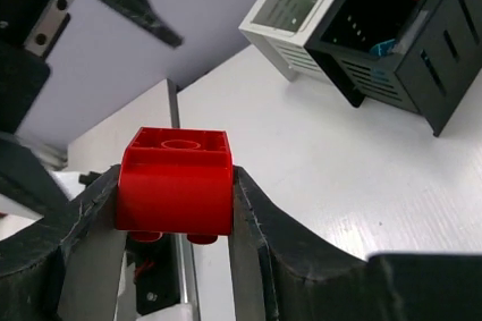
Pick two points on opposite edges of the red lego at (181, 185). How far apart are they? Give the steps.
Real span ≈ 3.1 cm
Edge pixels: (118, 182), (232, 188)
Span in pixels = sqrt((232 - 118)^2 + (188 - 182)^2) = 114 px
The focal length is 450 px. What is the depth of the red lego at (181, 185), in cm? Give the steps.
Depth = focal length * real span / span in pixels = 450 * 3.1 / 114 = 12.2 cm
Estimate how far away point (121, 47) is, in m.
0.752
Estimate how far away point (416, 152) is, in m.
0.459
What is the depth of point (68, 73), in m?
0.782
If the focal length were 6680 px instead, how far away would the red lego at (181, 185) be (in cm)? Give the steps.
Depth = focal length * real span / span in pixels = 6680 * 3.1 / 114 = 181.6 cm
